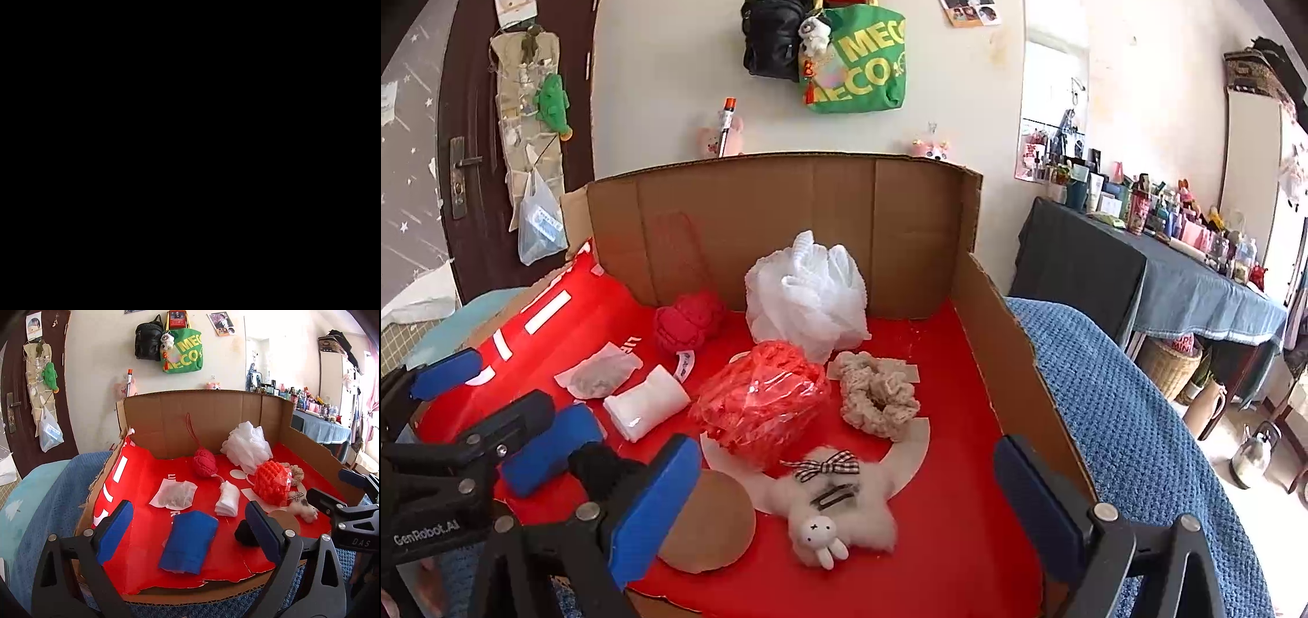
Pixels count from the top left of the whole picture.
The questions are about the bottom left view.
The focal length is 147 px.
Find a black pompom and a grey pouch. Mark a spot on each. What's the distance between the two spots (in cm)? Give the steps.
Black pompom: pixel (244, 535), depth ≈ 12.2 cm
Grey pouch: pixel (174, 496), depth ≈ 19.7 cm
Gap in the image plane ≈ 7.7 cm
Depth gap = 19.7 - 12.2 = 7.5 cm
Total distance = √(gap in the image plane² + depth gap²) = √(7.7² + 7.5²) = 10.7 cm
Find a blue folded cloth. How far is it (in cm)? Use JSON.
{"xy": [189, 544], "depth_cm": 12.7}
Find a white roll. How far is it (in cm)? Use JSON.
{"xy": [227, 502], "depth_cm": 16.3}
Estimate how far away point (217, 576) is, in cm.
9.8
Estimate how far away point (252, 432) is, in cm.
24.9
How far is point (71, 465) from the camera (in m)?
0.285
